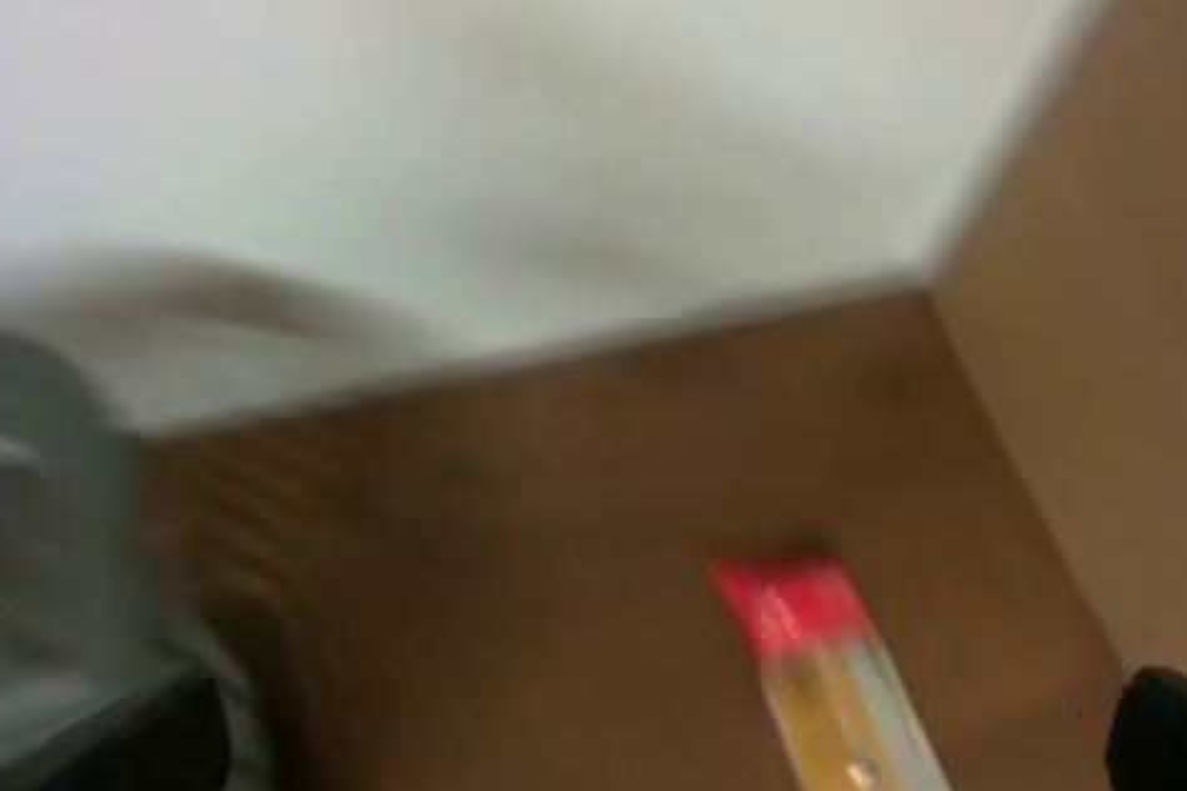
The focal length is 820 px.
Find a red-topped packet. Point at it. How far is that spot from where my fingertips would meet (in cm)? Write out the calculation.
Where the fingertips would meet: pixel (672, 742), depth ≈ 9.5 cm
Red-topped packet: pixel (845, 724), depth ≈ 46.7 cm
Ahead = object depth - fingertip depth = 46.7 - 9.5 = 37.2 cm
Right of the fingertips ≈ 9.9 cm
Down from the fingertips ≈ 12.7 cm
Total distance = sqrt(ahead^2 + right^2 + down^2) = sqrt(37.2^2 + 9.9^2 + 12.7^2) = 40.5 cm
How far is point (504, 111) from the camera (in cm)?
41.1
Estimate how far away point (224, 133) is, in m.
0.370
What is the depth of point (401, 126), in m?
0.399
